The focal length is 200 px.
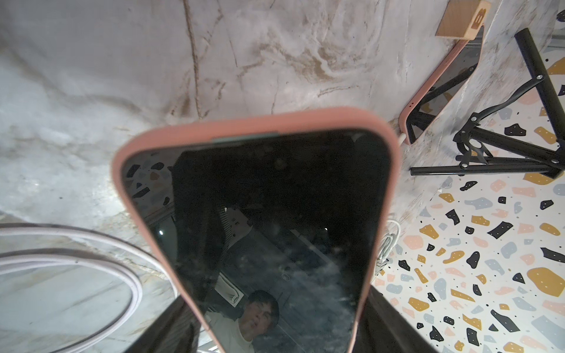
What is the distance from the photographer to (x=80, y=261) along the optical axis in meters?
0.137

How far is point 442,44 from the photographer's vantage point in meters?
0.242

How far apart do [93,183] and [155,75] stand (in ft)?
0.240

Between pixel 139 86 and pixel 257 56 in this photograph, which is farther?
pixel 257 56

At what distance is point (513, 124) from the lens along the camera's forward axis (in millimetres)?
552

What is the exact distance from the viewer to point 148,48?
0.105 m

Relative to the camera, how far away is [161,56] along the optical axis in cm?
11.0

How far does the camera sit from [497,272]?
22.37 inches

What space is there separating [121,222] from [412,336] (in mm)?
177

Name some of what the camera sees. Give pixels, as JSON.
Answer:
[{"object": "phone", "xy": [260, 214]}]

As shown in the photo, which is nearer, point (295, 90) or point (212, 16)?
point (212, 16)

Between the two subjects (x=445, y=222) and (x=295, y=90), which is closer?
(x=295, y=90)

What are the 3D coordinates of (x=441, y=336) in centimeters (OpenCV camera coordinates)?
(55.0, 48.4, 66.7)

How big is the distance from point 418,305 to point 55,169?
3.194 feet

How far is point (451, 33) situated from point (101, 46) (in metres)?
0.310

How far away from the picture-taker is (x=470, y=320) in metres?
0.612

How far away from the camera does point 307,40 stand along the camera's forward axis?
0.488 feet

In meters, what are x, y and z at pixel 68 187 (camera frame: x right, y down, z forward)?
(-0.124, 0.002, 0.116)
